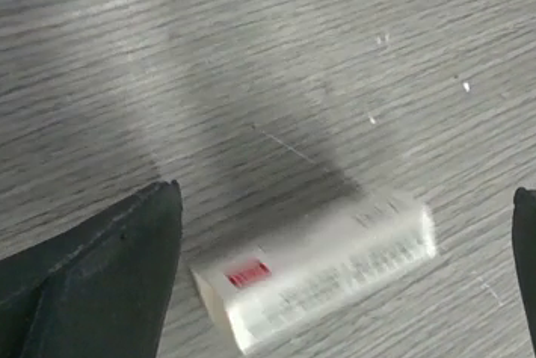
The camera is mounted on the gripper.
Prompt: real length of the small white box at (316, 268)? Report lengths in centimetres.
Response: It's about 6.3 centimetres long.

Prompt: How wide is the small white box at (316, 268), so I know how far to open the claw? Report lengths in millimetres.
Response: Around 27 millimetres, I'd say.

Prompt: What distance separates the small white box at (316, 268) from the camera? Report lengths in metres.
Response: Looks like 0.162 metres.

